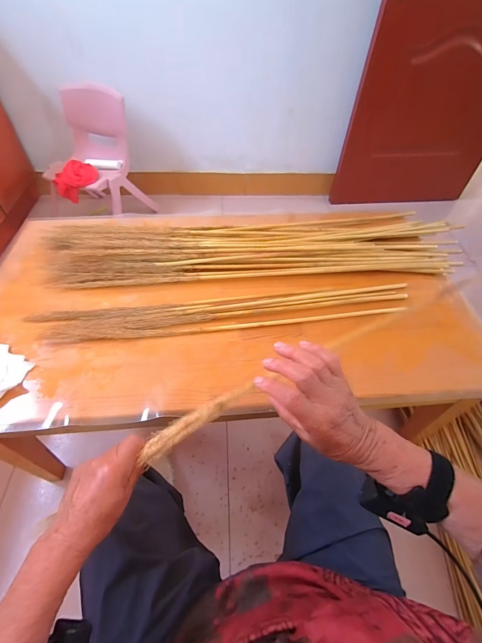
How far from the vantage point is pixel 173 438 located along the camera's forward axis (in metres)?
0.360

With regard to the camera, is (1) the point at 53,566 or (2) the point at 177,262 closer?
(1) the point at 53,566

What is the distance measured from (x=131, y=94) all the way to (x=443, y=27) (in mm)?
1276

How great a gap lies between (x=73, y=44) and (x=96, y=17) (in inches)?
5.53

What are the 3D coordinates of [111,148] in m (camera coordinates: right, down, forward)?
(-0.531, -0.710, 1.268)

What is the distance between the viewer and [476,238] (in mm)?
1421

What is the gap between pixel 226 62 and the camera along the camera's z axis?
136.9cm

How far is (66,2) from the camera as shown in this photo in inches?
46.71

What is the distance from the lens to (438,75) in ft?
4.068

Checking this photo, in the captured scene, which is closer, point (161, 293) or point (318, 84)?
point (161, 293)

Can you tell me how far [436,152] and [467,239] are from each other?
1.400ft

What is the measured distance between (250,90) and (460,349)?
4.658 feet

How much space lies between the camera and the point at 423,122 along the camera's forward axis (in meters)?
1.378

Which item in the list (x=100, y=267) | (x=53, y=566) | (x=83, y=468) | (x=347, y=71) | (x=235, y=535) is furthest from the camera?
(x=347, y=71)

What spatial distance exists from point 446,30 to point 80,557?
5.857ft

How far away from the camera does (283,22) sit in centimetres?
124.3

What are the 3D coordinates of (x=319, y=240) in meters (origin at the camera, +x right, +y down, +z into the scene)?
(0.190, -0.197, 0.751)

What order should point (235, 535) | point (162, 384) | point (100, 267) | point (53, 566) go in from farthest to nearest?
1. point (235, 535)
2. point (100, 267)
3. point (162, 384)
4. point (53, 566)

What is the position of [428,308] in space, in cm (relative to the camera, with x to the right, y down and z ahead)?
(38.5, -2.7, 63.5)

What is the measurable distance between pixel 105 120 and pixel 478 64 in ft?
4.644

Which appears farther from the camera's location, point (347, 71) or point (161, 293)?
point (347, 71)

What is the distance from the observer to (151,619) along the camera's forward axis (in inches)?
14.79

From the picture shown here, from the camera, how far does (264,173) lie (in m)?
1.576
